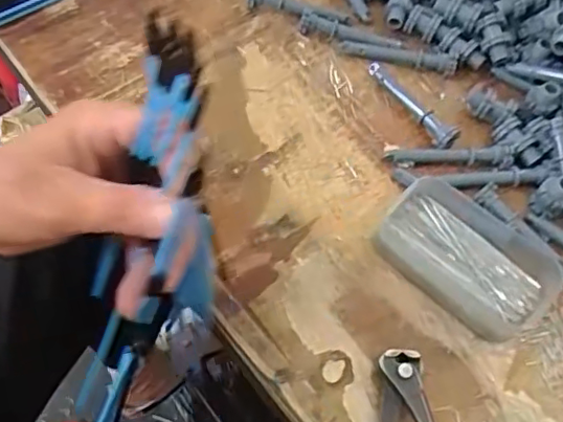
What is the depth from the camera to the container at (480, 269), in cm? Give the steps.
Edge pixels: (396, 202), (545, 314)
Physical size parallel to the image plane ≈ 13.3 cm
Apparent size = √((545 - 396)² + (314 - 202)²) = 186 px
Focal length ≈ 600 px
Depth = focal length · physical size / apparent size = 600 · 13.3 / 186 = 42.9 cm
